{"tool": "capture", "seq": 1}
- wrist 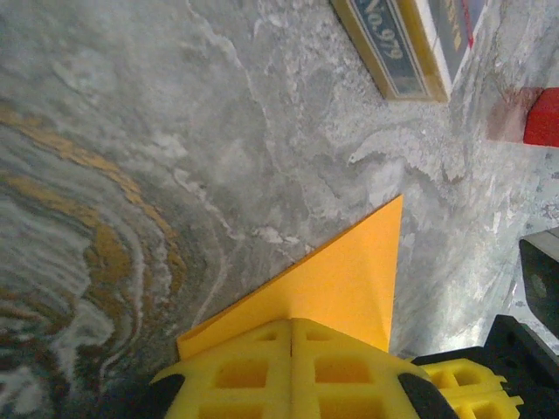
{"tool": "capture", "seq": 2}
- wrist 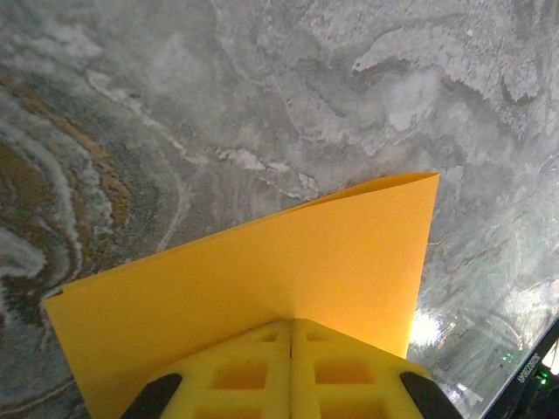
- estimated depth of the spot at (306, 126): 0.075 meters
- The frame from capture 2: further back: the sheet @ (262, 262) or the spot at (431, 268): The spot at (431, 268)
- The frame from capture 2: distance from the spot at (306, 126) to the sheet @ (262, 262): 0.032 meters
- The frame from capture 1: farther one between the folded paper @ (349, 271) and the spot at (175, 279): The folded paper @ (349, 271)
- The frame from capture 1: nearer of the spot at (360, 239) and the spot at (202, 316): The spot at (202, 316)
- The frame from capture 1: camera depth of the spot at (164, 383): 0.061 meters
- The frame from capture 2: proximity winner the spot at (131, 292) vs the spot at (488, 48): The spot at (131, 292)
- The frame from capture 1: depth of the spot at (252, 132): 0.069 meters
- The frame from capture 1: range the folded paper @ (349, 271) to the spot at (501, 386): 0.095 meters
